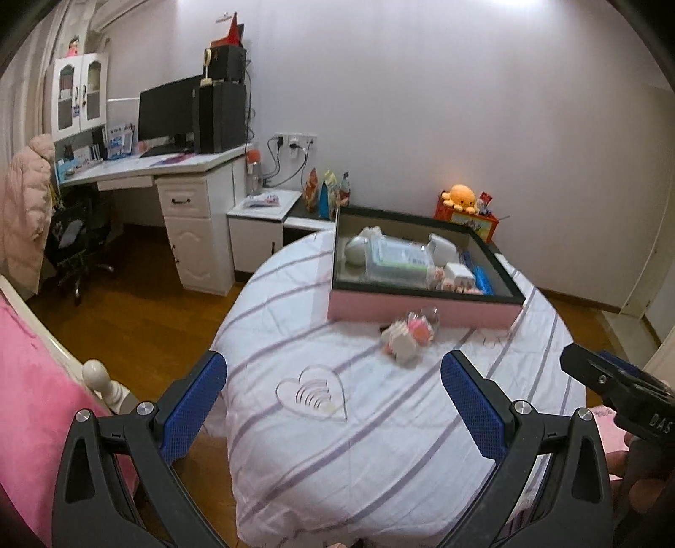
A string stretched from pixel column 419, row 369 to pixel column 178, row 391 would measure 26 cm.
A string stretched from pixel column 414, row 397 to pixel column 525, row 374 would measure 17 cm.
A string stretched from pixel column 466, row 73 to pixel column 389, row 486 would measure 164 cm.
